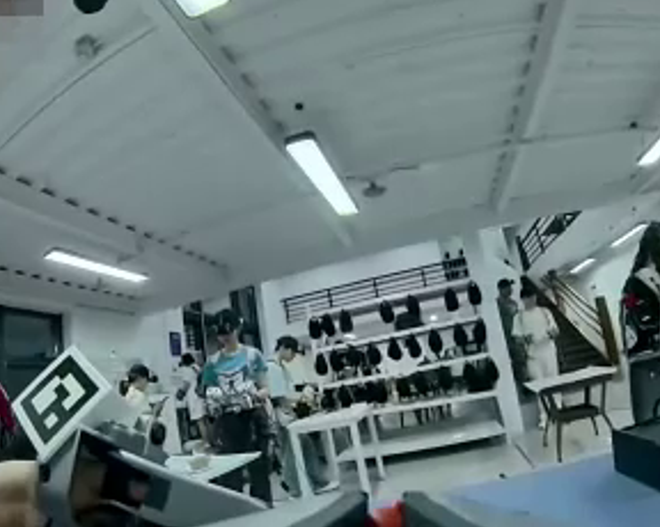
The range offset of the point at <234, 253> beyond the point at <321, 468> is 149 cm.
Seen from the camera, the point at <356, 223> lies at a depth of 413 cm.
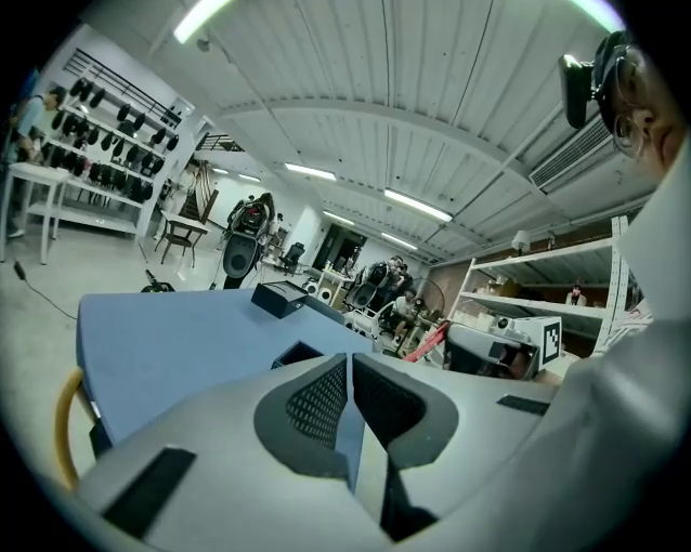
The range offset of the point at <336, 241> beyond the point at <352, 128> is 288 cm.
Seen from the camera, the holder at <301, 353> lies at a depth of 27 cm.
